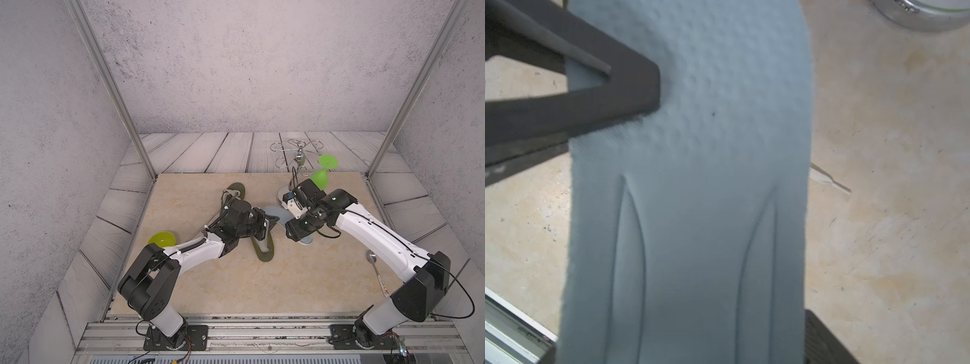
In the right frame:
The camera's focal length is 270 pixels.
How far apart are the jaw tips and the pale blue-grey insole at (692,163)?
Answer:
5.2 cm
